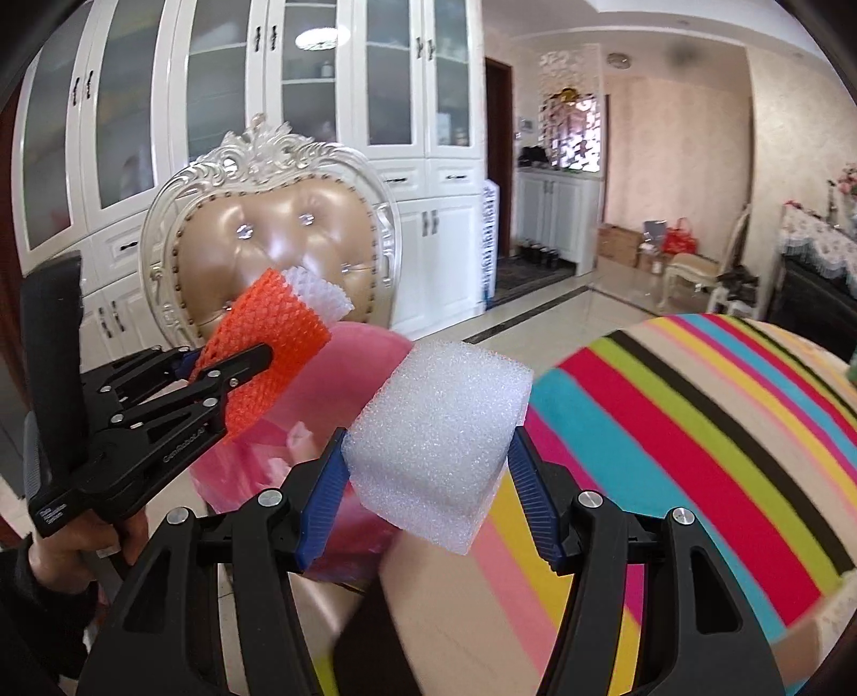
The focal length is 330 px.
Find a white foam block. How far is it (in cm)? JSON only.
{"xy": [427, 448], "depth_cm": 10.3}
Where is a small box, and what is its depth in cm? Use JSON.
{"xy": [617, 242], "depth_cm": 330.9}
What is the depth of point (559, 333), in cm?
198.9
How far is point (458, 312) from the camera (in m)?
2.067
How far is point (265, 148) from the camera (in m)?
0.495
